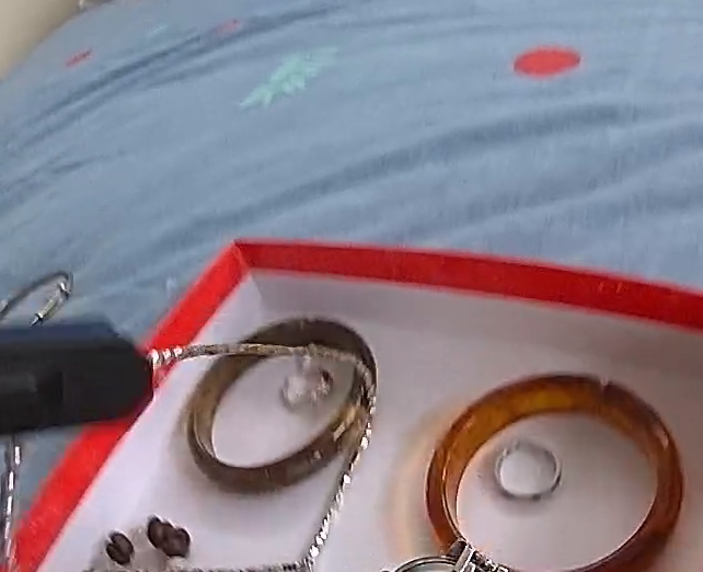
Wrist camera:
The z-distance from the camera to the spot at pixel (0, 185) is 56.7 cm.
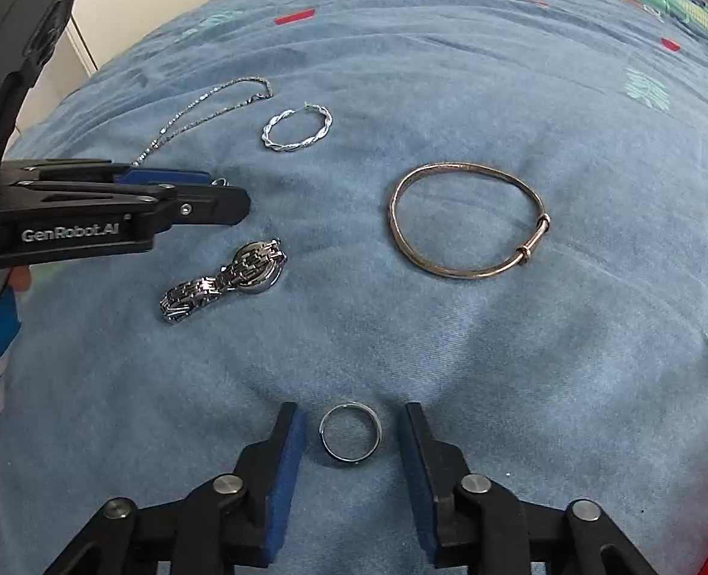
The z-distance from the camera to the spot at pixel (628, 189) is 14.8 cm.
